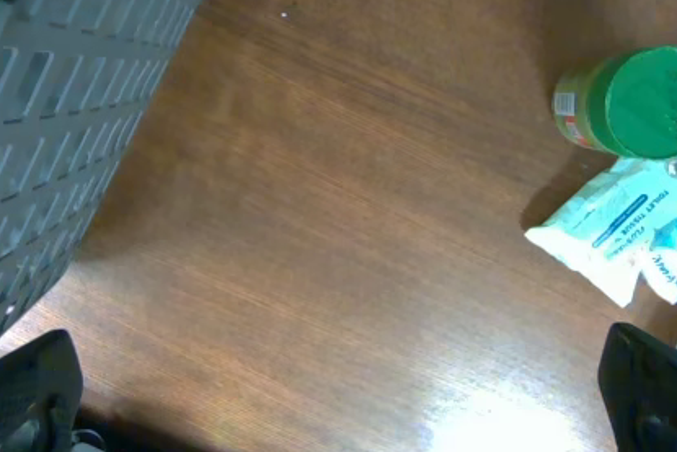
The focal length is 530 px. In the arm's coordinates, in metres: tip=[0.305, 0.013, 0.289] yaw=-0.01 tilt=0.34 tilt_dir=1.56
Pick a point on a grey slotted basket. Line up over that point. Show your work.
Grey slotted basket: at (28, 84)
Spot straight below the gripper: (342, 169)
Offset right in the picture: about -0.109 m
Offset up in the picture: about 0.052 m
Picture right, in the arm's axes = (cos(yaw), sin(yaw)) = (cos(-0.01), sin(-0.01)) = (1.000, -0.010)
Picture up, in the arm's axes = (-sin(yaw), cos(yaw)) = (0.010, 1.000)
Move = offset right * picture right + offset up * picture up = -0.109 * (1.000, -0.010) + 0.052 * (0.010, 1.000) = (-0.108, 0.053) m
Target = tip + move = (0.305, 0.013) + (-0.108, 0.053) = (0.197, 0.066) m
Length of the move = sqrt((-0.108)^2 + 0.053^2) = 0.120 m
Lined up already (within 0.02 m)? 0.120 >= 0.02, so no
